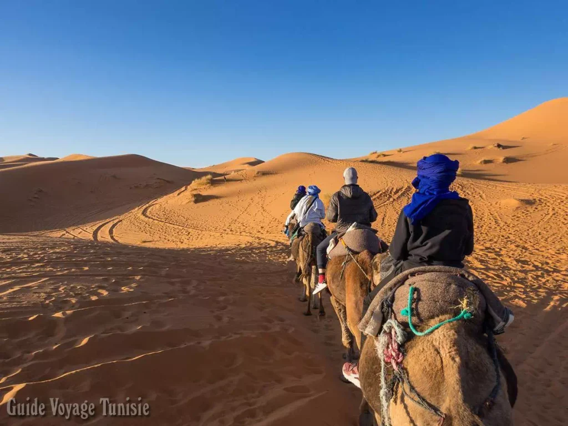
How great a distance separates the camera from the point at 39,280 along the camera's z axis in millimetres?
5934

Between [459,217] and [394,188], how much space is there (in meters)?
19.8

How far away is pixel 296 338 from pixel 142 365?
2507 millimetres

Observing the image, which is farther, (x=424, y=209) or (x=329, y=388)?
(x=329, y=388)

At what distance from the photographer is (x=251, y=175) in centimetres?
3362

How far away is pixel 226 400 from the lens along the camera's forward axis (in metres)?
3.66

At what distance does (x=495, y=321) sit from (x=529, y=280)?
840 centimetres

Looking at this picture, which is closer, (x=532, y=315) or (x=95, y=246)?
(x=532, y=315)

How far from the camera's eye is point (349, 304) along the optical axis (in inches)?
162

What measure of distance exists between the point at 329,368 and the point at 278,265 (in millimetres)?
5875

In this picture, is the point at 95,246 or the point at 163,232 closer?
the point at 95,246

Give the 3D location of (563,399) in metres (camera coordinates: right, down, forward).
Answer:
(3.62, 2.41, 4.23)

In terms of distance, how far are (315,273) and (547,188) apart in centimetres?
1873

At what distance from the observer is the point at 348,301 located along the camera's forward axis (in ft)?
13.8

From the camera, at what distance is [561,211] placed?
15039 mm

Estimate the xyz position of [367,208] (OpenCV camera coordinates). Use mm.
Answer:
(1351, -67, 5289)

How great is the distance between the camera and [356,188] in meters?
5.18

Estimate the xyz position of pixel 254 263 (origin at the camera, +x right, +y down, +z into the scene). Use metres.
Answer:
(-0.94, 1.63, 10.52)

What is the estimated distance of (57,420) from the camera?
2.98 metres

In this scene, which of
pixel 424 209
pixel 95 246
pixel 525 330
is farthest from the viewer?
pixel 95 246

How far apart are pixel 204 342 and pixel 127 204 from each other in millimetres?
27805

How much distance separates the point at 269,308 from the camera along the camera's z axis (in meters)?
6.68

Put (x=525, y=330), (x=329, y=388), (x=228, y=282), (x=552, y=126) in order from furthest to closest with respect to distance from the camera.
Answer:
(x=552, y=126)
(x=228, y=282)
(x=525, y=330)
(x=329, y=388)
